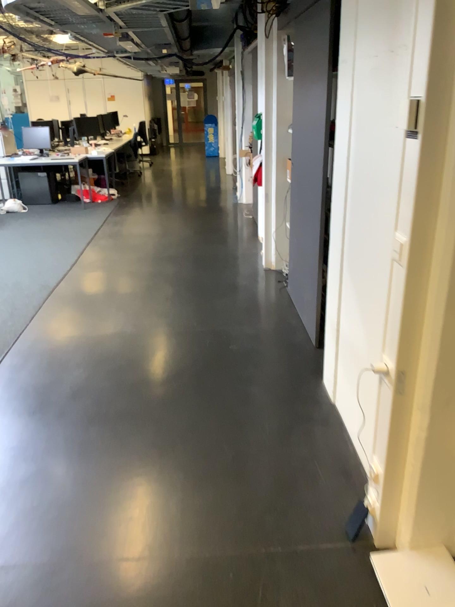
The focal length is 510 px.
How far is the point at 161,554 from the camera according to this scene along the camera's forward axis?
1839 millimetres

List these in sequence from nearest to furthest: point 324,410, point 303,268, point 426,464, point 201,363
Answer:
point 426,464 < point 324,410 < point 201,363 < point 303,268

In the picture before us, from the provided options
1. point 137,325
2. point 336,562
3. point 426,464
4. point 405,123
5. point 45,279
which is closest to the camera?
point 405,123

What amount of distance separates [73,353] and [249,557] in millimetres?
1919

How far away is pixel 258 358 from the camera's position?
10.5 feet

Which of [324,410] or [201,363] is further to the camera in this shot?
[201,363]

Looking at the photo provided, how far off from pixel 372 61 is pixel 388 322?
962mm

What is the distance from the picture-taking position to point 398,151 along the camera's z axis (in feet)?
5.40

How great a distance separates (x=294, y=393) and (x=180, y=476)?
862mm

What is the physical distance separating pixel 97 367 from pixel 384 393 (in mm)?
1956

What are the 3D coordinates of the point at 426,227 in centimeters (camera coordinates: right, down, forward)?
(55, -19, 140)

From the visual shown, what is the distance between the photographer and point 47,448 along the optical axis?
2.42 m

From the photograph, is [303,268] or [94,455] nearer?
[94,455]

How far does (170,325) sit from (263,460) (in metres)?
1.58

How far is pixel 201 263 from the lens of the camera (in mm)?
4977

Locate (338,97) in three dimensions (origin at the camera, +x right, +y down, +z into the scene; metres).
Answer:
(0.49, -0.87, 2.22)

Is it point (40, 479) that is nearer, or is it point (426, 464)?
point (426, 464)

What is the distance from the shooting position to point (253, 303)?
401 cm

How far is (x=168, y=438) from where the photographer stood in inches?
97.4

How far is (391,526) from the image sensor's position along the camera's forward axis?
1771 mm

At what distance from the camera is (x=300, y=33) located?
3064mm

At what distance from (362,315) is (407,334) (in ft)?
2.05

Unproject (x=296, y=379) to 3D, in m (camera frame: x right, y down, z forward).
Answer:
(0.41, 0.48, 2.95)
